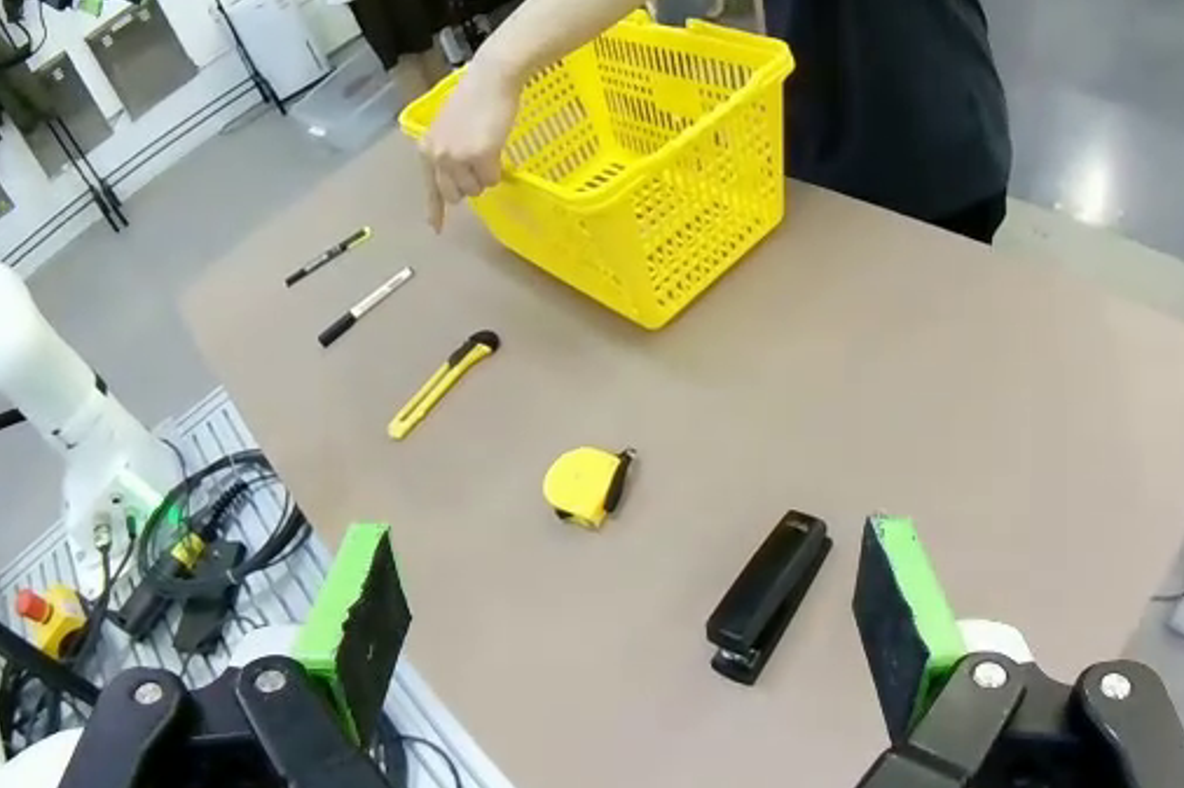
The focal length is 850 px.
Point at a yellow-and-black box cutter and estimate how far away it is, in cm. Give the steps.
Pixel: (443, 384)
Edge pixels: (391, 435), (494, 332)
Apparent span = sqrt((494 - 391)**2 + (435 - 332)**2) = 146 px
Physical span ~ 14.4 cm
Distance = focal length * physical span / apparent span = 850 * 14.4 / 146 = 83.8 cm
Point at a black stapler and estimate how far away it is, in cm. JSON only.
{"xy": [768, 590], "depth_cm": 50.9}
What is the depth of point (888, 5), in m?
0.816
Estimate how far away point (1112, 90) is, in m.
2.335
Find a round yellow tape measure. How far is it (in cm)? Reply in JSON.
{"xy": [581, 485], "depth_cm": 64.6}
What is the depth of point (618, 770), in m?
0.483
